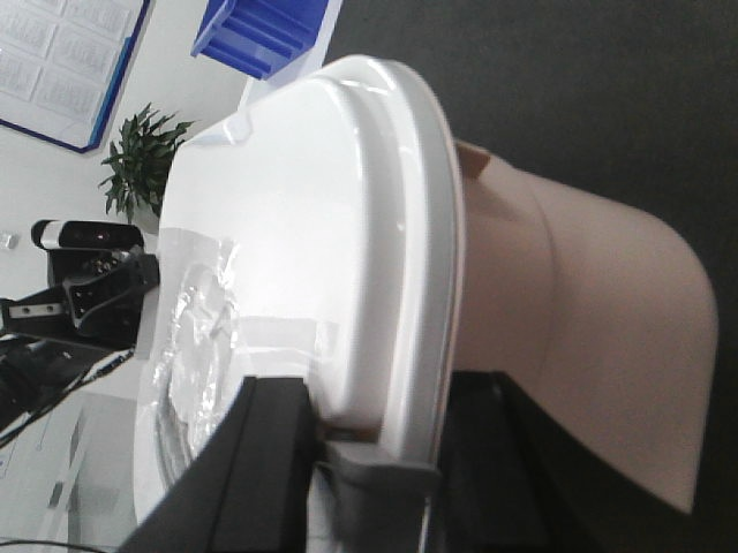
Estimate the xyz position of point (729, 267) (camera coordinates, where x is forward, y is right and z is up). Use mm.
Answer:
(206, 129, -3)

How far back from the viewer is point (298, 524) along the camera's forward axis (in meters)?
0.07

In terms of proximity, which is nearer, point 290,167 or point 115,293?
point 290,167

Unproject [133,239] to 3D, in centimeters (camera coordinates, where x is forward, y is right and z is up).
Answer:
(41.5, -16.9, 1.4)

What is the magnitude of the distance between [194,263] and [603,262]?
13.3 centimetres

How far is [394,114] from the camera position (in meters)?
0.12

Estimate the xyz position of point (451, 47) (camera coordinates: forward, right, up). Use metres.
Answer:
(0.480, 0.070, 0.176)

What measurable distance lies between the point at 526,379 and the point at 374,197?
7.4 cm

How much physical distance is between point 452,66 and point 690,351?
1.141 ft

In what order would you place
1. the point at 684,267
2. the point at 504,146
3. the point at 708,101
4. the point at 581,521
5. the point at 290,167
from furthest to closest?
the point at 504,146 > the point at 708,101 > the point at 684,267 > the point at 290,167 > the point at 581,521

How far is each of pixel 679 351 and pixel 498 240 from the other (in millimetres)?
74

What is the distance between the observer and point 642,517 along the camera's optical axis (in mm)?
76

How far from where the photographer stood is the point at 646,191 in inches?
10.30

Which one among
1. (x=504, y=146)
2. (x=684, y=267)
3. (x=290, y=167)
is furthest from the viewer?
(x=504, y=146)

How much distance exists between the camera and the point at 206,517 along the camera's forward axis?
6.8 centimetres

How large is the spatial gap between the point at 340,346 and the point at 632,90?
256 mm

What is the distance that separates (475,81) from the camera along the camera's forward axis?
429mm

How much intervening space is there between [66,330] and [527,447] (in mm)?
405

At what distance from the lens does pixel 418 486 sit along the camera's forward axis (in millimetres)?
91

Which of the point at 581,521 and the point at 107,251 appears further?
the point at 107,251

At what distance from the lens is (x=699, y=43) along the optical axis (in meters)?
0.27

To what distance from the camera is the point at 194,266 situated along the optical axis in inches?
7.87
